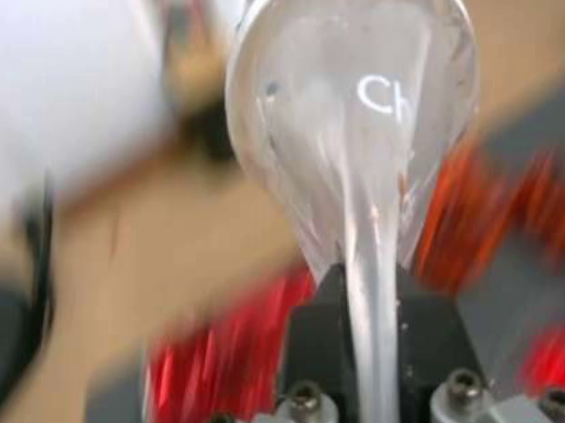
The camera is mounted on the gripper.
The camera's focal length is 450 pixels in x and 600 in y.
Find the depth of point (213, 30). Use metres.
Estimated at 0.423 metres.
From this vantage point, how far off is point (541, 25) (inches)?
15.5 inches from the camera.
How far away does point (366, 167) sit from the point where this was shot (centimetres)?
Close to 14.1 centimetres.
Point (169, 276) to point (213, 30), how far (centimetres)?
Approximately 17.4 centimetres.
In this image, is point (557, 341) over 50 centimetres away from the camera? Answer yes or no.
no
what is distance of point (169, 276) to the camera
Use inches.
14.6 inches from the camera.
